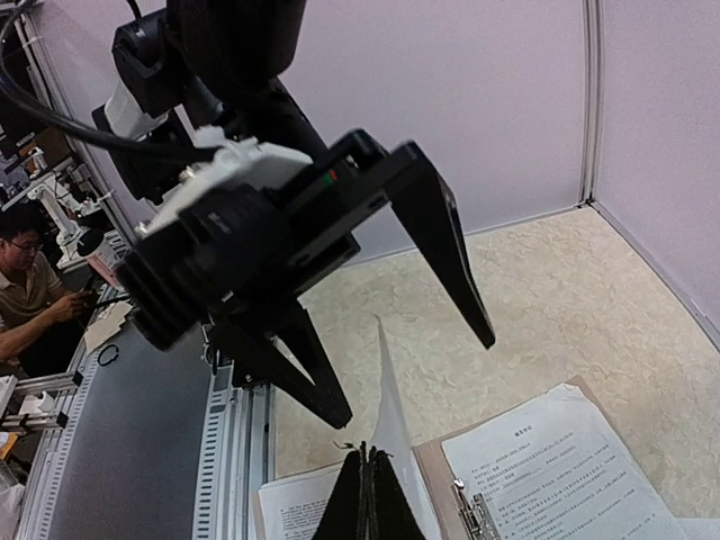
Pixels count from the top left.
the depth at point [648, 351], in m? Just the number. 0.463
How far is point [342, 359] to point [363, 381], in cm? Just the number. 6.1
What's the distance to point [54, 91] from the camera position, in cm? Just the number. 48.8
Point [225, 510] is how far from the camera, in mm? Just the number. 436
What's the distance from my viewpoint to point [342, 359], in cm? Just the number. 60.6
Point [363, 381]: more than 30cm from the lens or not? yes
